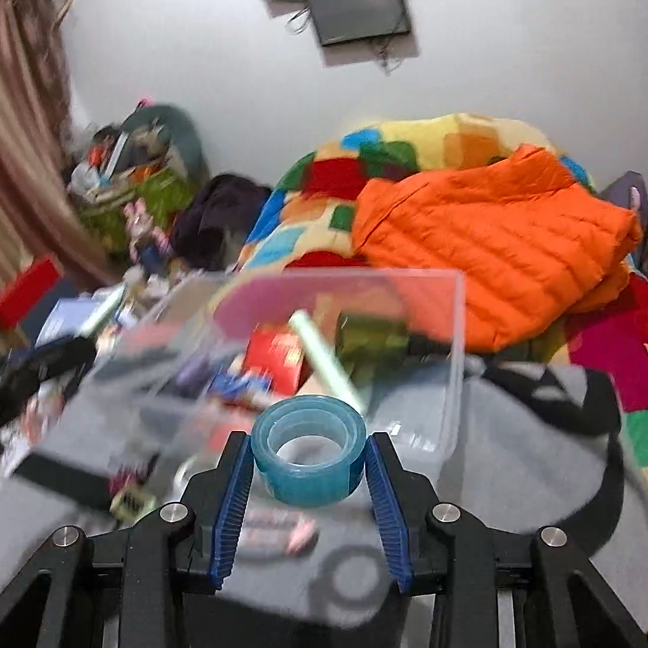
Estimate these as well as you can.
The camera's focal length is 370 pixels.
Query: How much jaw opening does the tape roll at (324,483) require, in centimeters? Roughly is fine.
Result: Approximately 3 cm.
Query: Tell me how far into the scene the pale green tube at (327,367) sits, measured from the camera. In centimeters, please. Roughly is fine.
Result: Approximately 27 cm.
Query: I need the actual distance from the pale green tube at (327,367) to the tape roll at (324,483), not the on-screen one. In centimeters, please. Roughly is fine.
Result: Approximately 16 cm.
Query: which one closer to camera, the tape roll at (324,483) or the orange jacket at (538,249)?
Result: The tape roll.
